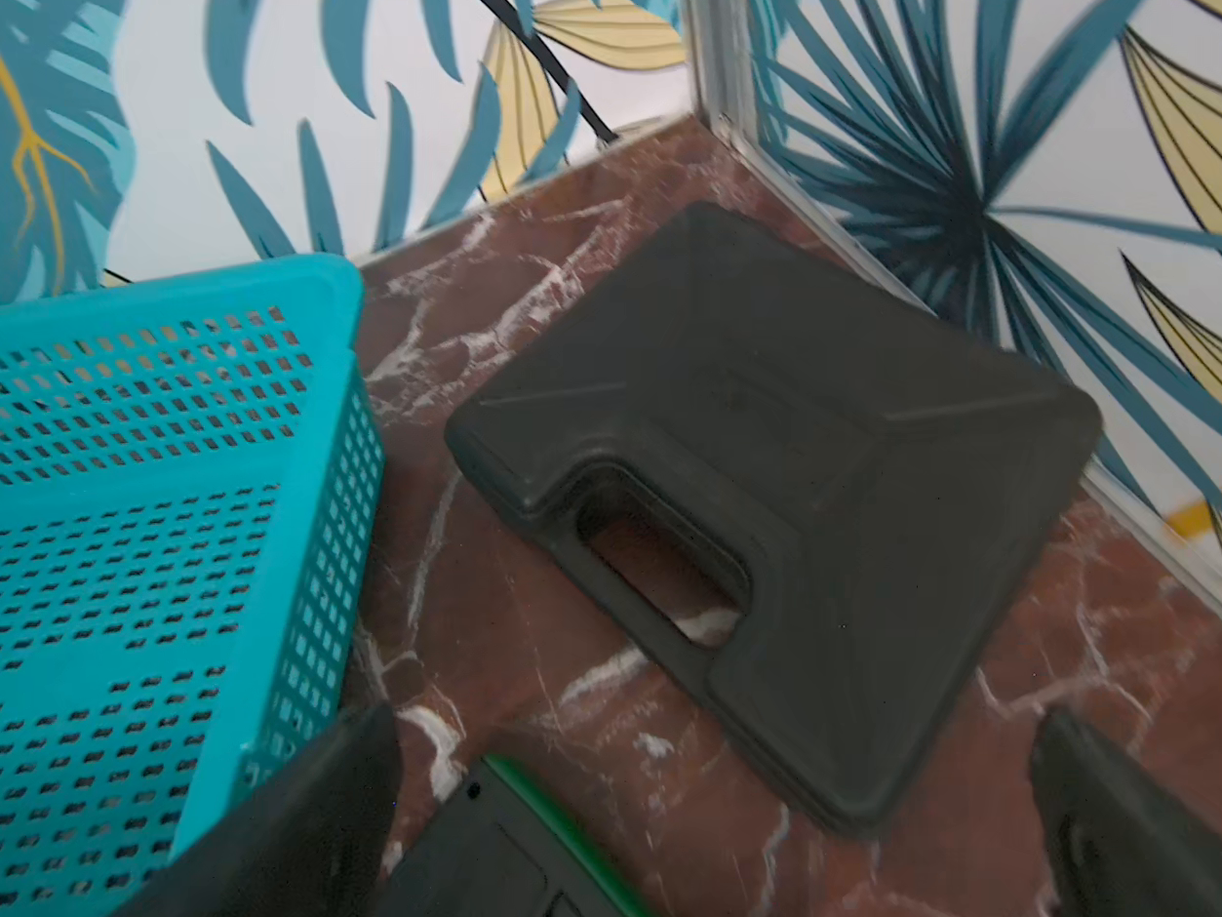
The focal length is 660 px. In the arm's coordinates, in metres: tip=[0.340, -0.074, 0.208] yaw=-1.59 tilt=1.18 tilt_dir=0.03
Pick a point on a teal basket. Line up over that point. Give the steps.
Teal basket: pixel (79, 483)
Where the gripper would land: (770, 883)
Gap right in the image ≈ -0.376 m
Gap up in the image ≈ 0.166 m
Image right, in the arm's axes = (cos(yaw), sin(yaw)) = (cos(-1.59), sin(-1.59)) = (-0.019, -1.000)
Image up, in the arm's axes = (-sin(yaw), cos(yaw)) = (1.000, -0.019)
Move = gap right × image right + gap up × image up = -0.376 × (-0.019, -1.000) + 0.166 × (1.000, -0.019) = (0.173, 0.373) m
Goal = tip + move = (0.340, -0.074) + (0.173, 0.373) = (0.513, 0.299) m
Length of the move = √(0.173² + 0.373²) = 0.411 m
Lined up before the move (within 0.02 m)? 0.411 ≥ 0.02, so no
